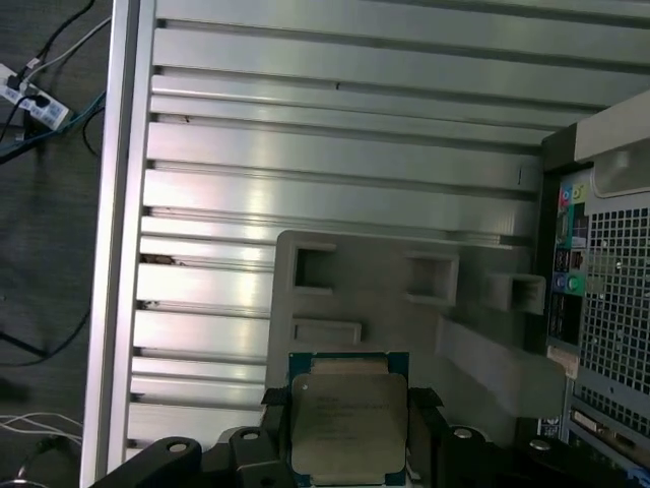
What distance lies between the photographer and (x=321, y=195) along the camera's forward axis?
13.38 inches

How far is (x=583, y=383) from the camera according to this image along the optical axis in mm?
284

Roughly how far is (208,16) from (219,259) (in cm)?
20.4

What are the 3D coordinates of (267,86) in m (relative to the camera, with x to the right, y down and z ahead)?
(-0.048, -0.136, 0.337)

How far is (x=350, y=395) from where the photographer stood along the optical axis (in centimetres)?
14.1

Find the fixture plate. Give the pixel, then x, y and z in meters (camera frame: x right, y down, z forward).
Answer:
(386, 306), at (0.051, 0.048, 0.336)

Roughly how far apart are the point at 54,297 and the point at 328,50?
1144 mm

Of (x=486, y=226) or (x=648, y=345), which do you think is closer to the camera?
(x=648, y=345)

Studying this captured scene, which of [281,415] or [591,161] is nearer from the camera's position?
[281,415]

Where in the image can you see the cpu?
(347,428)

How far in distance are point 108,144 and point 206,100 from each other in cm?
9.0

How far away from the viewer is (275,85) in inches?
13.30

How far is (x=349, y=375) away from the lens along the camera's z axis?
0.142m

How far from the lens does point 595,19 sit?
343 mm

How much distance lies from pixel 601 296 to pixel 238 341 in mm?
276

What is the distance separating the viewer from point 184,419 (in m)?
0.340

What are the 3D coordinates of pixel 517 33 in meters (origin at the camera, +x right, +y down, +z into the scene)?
(0.166, -0.185, 0.341)

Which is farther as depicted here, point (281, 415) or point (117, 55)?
point (117, 55)

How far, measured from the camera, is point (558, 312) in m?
0.318
